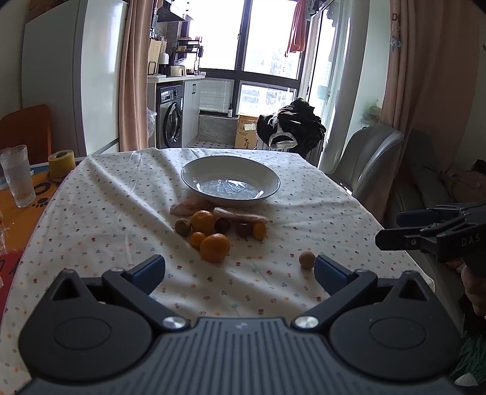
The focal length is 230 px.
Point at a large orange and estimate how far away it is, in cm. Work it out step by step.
Pixel: (215, 247)
Edges: (200, 248), (230, 248)
Apparent span = 230 - 200 = 30 px
True span ≈ 4.1 cm
Distance = focal length × true span / apparent span = 230 × 4.1 / 30 = 31.4 cm
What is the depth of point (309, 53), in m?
2.113
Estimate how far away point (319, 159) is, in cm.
150.1
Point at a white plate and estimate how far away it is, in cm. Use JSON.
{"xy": [230, 181], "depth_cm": 50.9}
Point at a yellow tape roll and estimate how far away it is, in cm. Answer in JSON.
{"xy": [61, 162], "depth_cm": 44.2}
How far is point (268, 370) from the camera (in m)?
0.042
